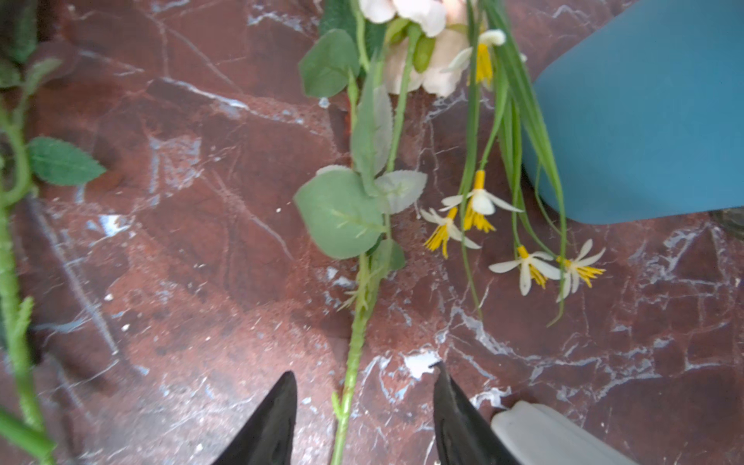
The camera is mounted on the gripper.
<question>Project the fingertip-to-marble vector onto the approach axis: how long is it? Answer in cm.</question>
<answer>4.4 centimeters from the fingertips.</answer>
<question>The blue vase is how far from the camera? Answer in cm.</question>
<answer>Somewhere near 10.2 centimeters.</answer>
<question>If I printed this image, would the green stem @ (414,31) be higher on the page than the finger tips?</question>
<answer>Yes.</answer>
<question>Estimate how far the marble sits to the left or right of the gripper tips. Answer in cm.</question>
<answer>It comes to 9.2 centimeters left.</answer>
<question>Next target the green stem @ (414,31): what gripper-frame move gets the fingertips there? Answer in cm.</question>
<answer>The move is 2.3 centimeters right, 11.3 centimeters up and 9.2 centimeters forward.</answer>
